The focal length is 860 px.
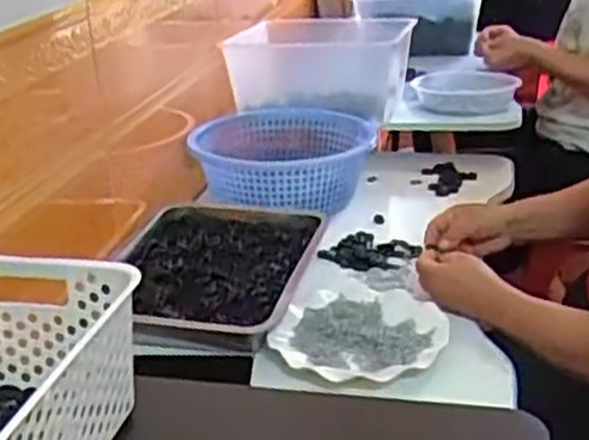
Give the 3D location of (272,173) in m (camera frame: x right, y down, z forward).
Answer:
(-0.031, -0.065, 1.218)

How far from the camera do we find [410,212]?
4.227 ft

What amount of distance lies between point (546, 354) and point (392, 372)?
16.1cm

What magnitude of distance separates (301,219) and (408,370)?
0.377 meters

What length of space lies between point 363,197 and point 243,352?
0.478 meters

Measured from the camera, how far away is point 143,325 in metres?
0.926

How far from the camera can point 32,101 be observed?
4.238 ft

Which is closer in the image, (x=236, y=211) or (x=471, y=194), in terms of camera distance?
(x=236, y=211)

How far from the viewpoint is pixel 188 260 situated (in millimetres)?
1130

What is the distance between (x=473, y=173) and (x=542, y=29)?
3.374 feet

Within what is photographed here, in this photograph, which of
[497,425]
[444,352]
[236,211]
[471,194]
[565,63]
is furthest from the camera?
[565,63]

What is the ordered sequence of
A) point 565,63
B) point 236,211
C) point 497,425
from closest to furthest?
point 497,425
point 236,211
point 565,63

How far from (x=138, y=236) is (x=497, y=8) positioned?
1.467 meters

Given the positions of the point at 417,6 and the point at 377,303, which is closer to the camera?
the point at 377,303

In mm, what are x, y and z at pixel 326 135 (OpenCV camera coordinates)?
(55, -146, 1485)

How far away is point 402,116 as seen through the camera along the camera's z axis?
5.180ft

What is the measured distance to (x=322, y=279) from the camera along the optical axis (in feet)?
3.557

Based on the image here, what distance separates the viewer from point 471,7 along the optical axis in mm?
2167

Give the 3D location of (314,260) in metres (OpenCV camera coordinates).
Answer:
(0.026, 0.053, 1.138)

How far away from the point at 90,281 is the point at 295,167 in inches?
22.73

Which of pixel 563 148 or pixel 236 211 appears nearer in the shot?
pixel 236 211

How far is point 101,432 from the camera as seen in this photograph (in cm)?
61.9

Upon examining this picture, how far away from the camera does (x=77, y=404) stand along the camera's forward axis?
23.12 inches
